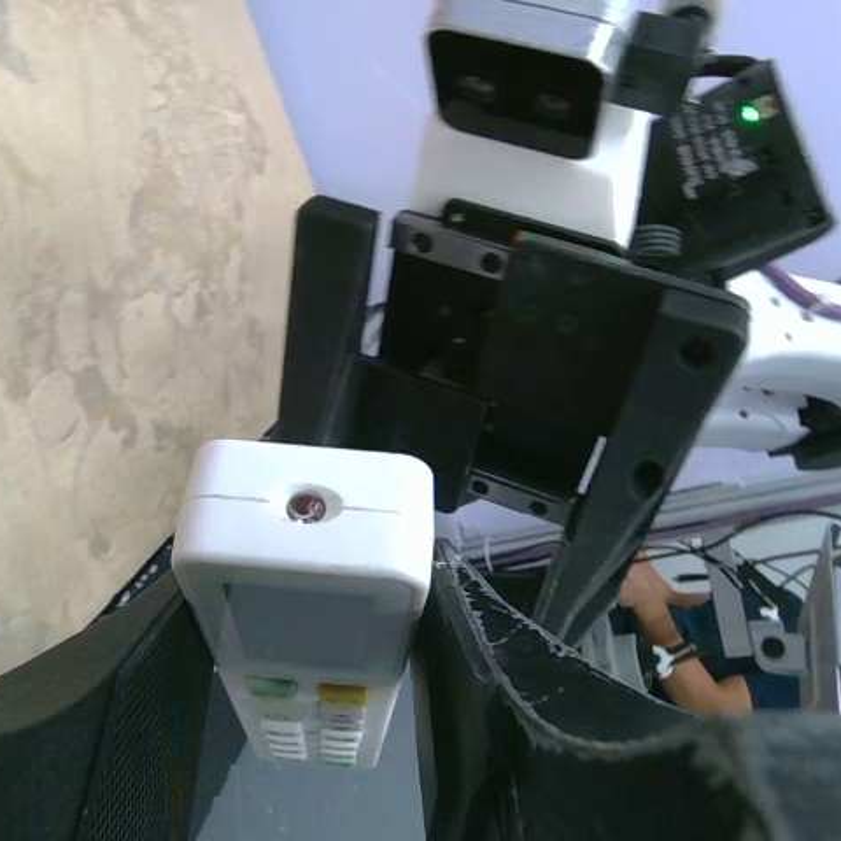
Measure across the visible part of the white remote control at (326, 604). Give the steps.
Real span ≈ 3.4 cm
Edges: (180, 587), (418, 616)
Apparent span = √((418 − 180)² + (616 − 587)²) = 240 px
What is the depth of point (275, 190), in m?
0.624
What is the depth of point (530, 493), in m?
0.236
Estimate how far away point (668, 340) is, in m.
0.175
